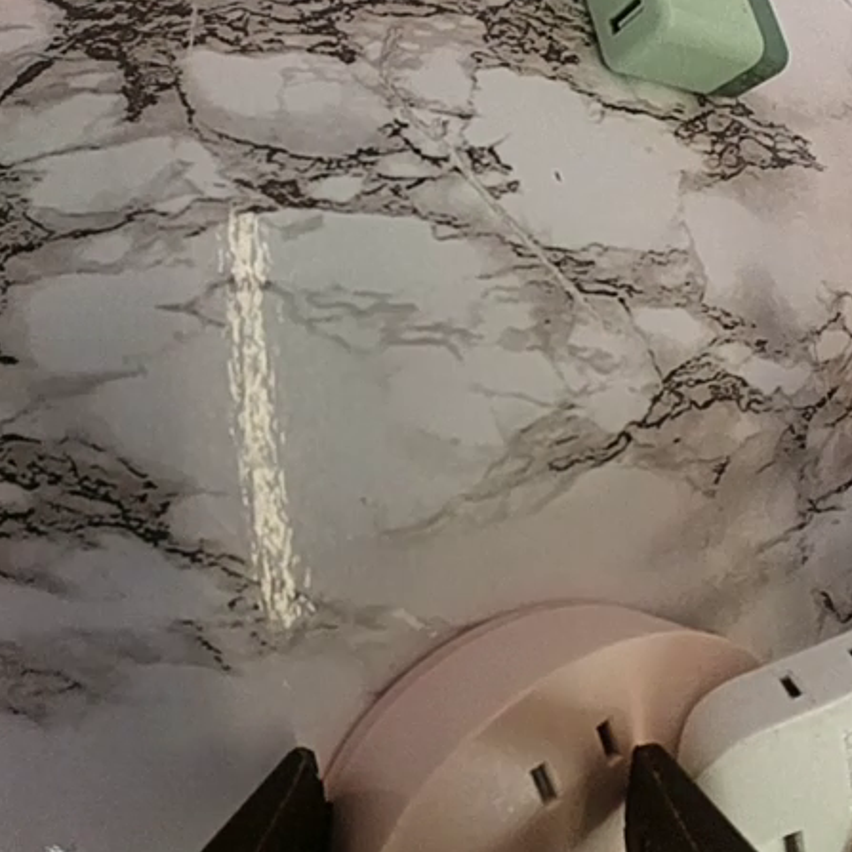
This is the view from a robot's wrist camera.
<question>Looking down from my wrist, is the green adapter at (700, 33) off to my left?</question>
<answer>nope</answer>
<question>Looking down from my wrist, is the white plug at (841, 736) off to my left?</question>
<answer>nope</answer>
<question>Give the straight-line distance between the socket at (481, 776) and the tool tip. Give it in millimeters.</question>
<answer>11mm</answer>
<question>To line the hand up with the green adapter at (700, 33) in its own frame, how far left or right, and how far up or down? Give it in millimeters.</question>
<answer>50mm to the right; 122mm up</answer>
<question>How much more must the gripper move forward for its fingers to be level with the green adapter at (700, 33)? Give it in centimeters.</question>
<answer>8.2cm</answer>
